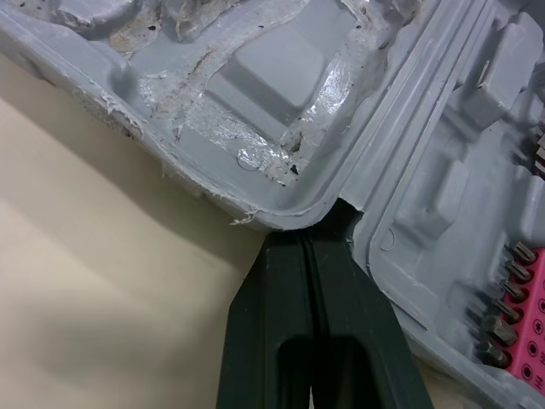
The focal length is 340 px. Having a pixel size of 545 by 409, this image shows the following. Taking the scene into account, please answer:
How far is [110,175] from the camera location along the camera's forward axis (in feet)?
0.291

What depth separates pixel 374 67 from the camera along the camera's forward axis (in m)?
0.116

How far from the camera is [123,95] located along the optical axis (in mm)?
85

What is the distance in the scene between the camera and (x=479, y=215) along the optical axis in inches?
4.73

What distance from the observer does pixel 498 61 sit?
0.125 m

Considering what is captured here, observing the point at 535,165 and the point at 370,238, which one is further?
the point at 535,165

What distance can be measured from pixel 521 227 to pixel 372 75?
0.253 feet

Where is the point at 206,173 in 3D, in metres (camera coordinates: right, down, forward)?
(-0.015, -0.008, 0.078)

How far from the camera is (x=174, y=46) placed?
3.79 inches

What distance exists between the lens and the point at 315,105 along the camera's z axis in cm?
10.8

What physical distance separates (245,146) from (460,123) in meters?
0.087

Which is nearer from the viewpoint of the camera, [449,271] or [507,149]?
[449,271]

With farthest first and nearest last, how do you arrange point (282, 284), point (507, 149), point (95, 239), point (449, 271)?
point (507, 149) > point (449, 271) > point (95, 239) > point (282, 284)

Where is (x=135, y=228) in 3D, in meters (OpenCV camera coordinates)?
(-0.036, 0.005, 0.088)

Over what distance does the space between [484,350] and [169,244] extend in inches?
3.93

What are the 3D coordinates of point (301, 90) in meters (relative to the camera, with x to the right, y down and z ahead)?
(0.009, -0.037, 0.102)

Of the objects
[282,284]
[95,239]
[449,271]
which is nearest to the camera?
[282,284]

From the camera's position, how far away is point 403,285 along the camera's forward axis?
9.2cm

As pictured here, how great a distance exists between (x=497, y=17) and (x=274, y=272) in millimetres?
154

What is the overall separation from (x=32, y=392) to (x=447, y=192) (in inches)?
4.81

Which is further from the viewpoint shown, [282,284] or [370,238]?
[370,238]

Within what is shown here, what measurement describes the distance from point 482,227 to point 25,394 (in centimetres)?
14.2

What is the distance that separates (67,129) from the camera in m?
0.087
